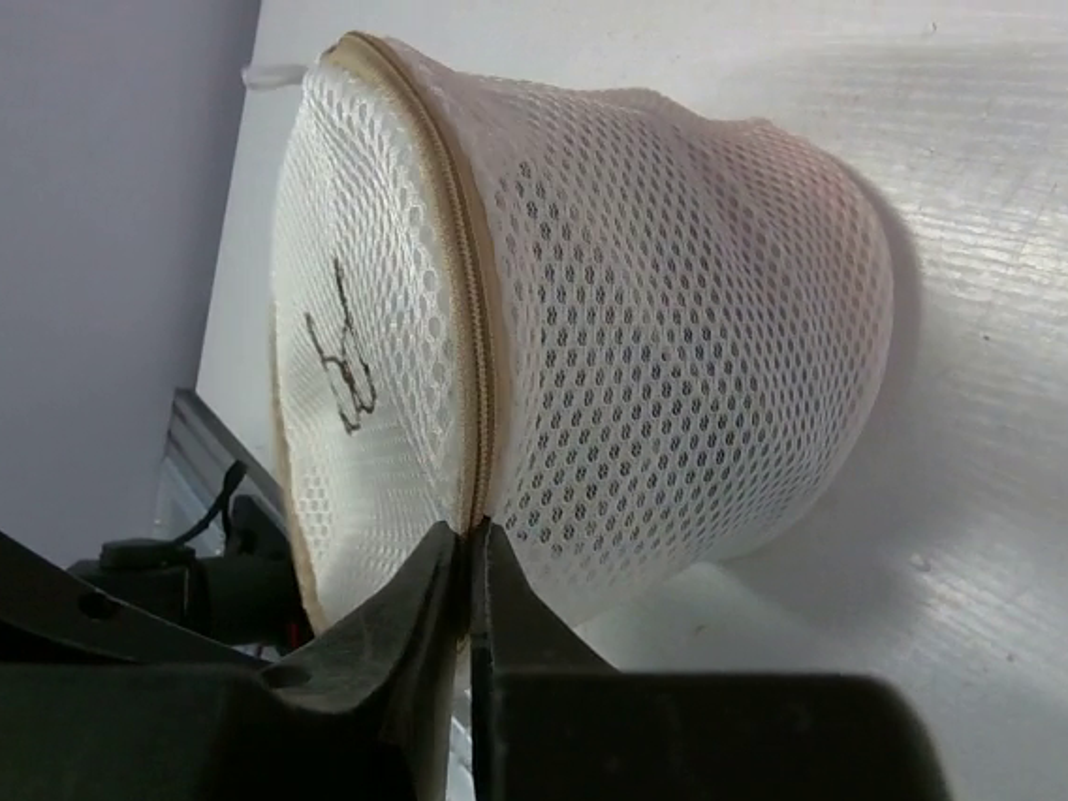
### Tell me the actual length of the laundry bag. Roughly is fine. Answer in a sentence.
It's 179 mm long.

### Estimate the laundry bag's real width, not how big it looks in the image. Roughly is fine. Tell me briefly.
Around 125 mm, I'd say.

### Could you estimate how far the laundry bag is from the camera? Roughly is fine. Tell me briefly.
Approximately 149 mm.

